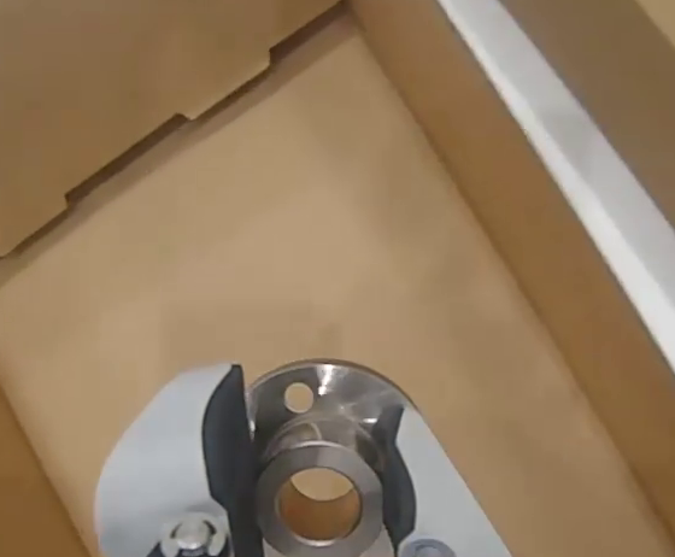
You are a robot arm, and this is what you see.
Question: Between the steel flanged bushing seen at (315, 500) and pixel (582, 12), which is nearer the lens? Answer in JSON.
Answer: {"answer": "steel flanged bushing seen at (315, 500)"}

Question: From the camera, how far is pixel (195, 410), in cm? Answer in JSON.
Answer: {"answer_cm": 10.0}

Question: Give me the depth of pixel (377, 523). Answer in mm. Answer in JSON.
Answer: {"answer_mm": 120}

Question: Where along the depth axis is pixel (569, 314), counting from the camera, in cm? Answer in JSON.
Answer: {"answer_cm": 18.7}

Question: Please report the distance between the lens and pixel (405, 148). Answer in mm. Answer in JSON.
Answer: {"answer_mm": 220}

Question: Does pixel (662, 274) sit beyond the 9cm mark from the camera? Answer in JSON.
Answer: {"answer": true}

